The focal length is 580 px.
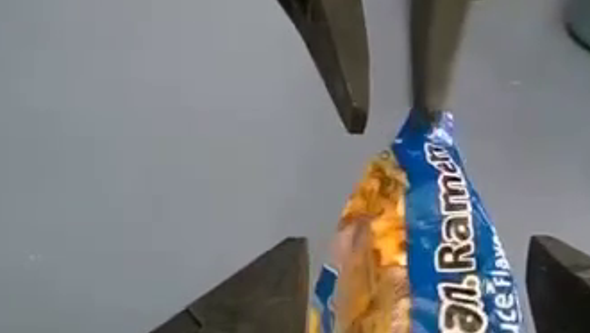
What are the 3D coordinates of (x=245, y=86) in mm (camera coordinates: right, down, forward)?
(-26, -44, 328)

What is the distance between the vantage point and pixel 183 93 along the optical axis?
31.6cm

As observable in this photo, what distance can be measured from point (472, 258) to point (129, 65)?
263 millimetres

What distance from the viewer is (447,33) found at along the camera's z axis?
138 mm

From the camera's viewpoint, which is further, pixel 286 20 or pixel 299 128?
pixel 286 20

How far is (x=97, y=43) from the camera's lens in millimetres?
341

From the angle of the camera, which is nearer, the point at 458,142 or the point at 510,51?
the point at 458,142

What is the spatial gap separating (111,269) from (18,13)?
194mm

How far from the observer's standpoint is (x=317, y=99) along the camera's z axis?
0.326 meters

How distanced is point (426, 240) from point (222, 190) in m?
0.168

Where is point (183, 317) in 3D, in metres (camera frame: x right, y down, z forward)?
(-0.014, 0.019, 0.076)

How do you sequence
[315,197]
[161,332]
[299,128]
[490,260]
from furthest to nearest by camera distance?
[299,128] → [315,197] → [490,260] → [161,332]

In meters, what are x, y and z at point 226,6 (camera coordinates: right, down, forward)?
(-0.043, -0.104, 0.388)

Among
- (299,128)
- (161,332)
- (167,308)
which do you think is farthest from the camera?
(299,128)

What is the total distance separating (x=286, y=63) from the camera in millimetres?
349

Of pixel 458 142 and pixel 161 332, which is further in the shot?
pixel 458 142

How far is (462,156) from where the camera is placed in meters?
0.305

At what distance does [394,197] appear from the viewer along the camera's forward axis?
12.2 centimetres

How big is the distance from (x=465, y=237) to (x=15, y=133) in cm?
23.4

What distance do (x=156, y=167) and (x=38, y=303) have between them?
78mm

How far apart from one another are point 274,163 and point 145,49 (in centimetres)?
11.3

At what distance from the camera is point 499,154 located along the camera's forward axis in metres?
0.310

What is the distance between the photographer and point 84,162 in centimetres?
27.3
